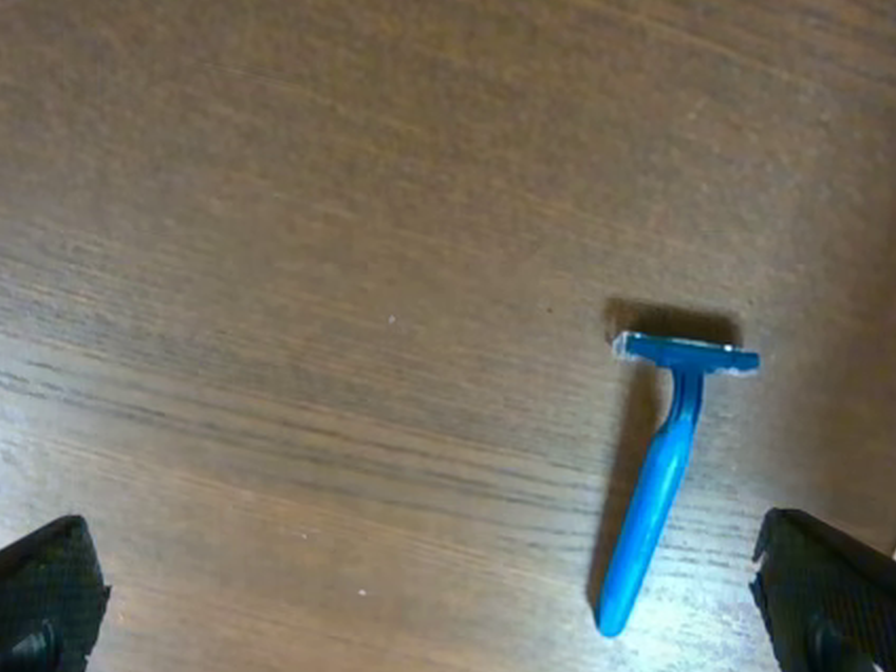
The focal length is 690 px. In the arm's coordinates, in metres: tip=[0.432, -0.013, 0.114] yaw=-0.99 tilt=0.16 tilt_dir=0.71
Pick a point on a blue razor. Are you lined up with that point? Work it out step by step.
Blue razor: at (692, 358)
Where the gripper would land: (441, 299)
Gap right in the picture ~ 0.076 m
Gap up in the picture ~ -0.014 m
Picture right, in the arm's axes = (cos(yaw), sin(yaw)) = (cos(-0.99), sin(-0.99)) = (0.549, -0.836)
Picture up, in the arm's axes = (-sin(yaw), cos(yaw)) = (0.836, 0.549)
Move = gap right * picture right + gap up * picture up = 0.076 * (0.549, -0.836) + (-0.014) * (0.836, 0.549) = (0.030, -0.071) m
New position = tip + move = (0.432, -0.013) + (0.030, -0.071) = (0.462, -0.084) m
Length of the move = sqrt(0.030**2 + (-0.071)**2) = 0.077 m
Lined up (within 0.02 m)? 0.077 >= 0.02, so no
